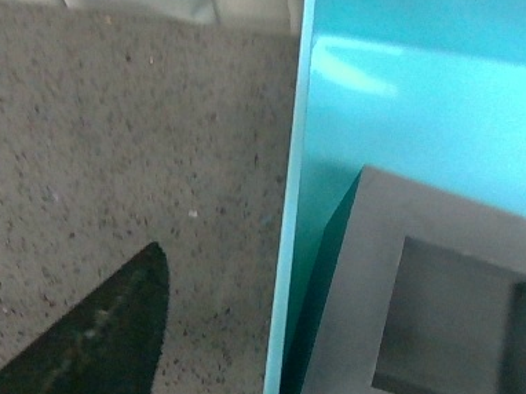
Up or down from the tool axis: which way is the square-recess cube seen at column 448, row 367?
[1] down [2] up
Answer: [1] down
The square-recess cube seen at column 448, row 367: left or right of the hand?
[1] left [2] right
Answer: [2] right
